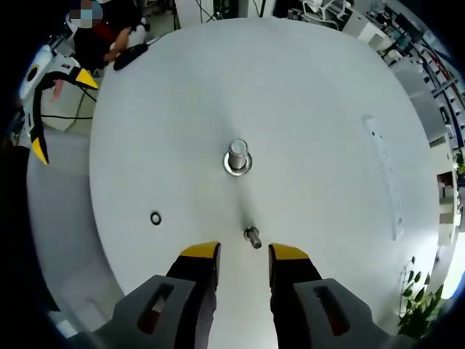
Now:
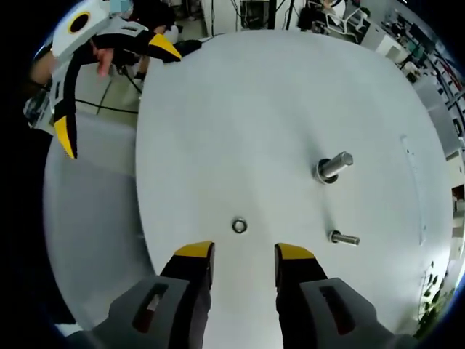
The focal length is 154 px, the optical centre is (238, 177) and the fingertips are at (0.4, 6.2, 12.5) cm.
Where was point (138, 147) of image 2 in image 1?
[91, 154]
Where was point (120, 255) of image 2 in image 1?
[84, 248]
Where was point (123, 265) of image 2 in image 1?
[86, 256]
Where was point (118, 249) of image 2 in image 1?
[82, 243]
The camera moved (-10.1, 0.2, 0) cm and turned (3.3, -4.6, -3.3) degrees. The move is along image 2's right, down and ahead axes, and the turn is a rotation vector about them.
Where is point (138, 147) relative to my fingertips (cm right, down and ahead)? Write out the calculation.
Same point in image 1: (91, 154)
Lens distortion: too large to triangulate
Depth ≈ 22.7 cm
Right of the camera ≈ -17.6 cm
Down from the camera ≈ -5.4 cm
Offset = (right, down, depth) - fingertips = (-17.6, -5.4, 22.7) - (0.4, 6.2, 12.5) = (-18.0, -11.6, 10.2) cm
Between the fingers? no
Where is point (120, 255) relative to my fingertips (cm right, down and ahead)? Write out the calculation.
Same point in image 1: (84, 248)
Lens distortion: too large to triangulate
Depth ≈ 16.9 cm
Right of the camera ≈ -18.9 cm
Down from the camera ≈ 12.5 cm
Offset = (right, down, depth) - fingertips = (-18.9, 12.5, 16.9) - (0.4, 6.2, 12.5) = (-19.3, 6.3, 4.4) cm
Between the fingers? no
